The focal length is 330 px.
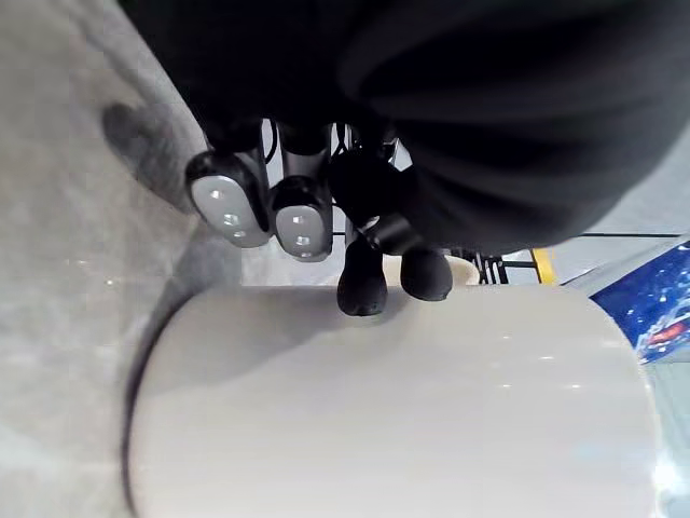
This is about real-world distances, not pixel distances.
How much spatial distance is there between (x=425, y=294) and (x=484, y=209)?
0.033m

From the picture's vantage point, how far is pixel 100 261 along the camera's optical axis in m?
0.089

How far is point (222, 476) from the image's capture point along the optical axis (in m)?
0.086

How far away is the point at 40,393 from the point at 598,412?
0.459ft

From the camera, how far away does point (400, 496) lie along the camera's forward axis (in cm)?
8.3

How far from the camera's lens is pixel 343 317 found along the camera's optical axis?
0.331ft

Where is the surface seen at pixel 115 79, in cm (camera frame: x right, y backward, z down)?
(-6.9, -9.5, -5.5)

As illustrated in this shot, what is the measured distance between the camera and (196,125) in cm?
14.0

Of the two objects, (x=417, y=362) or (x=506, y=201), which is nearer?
(x=506, y=201)

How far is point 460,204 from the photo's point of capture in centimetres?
7.1

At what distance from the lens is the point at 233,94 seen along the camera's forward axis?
6.8 cm

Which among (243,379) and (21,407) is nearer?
(21,407)

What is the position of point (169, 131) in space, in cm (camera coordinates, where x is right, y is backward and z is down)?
(-6.8, -12.1, -5.1)

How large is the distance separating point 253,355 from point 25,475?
5.2cm

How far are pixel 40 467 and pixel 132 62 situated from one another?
113 millimetres

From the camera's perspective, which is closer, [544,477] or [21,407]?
[21,407]

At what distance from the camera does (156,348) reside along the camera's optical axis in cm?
10.6

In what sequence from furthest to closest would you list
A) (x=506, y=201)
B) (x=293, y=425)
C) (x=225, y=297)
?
1. (x=225, y=297)
2. (x=293, y=425)
3. (x=506, y=201)

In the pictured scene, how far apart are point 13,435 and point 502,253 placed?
0.117 metres

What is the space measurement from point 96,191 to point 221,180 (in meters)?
0.035

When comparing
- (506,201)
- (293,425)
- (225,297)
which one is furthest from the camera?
(225,297)

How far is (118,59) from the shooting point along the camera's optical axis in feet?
0.314

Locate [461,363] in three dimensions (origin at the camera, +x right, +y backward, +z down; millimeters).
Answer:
(32, -96, 27)
